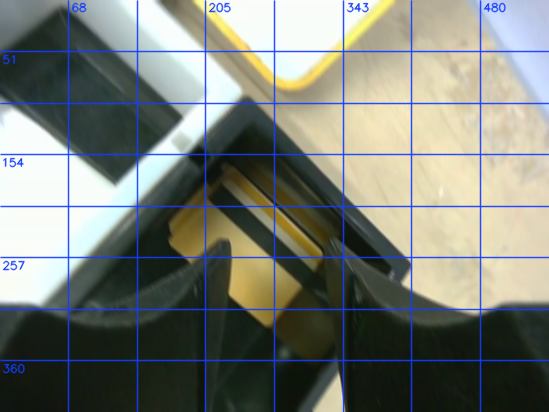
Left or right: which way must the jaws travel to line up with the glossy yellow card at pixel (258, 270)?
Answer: The answer is left.
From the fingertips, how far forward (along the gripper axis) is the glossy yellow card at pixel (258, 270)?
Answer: Around 1.0 inches forward.
